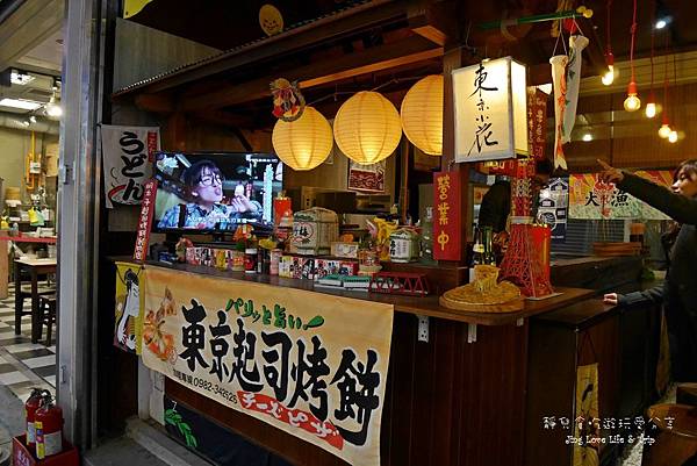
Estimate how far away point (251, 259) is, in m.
3.23
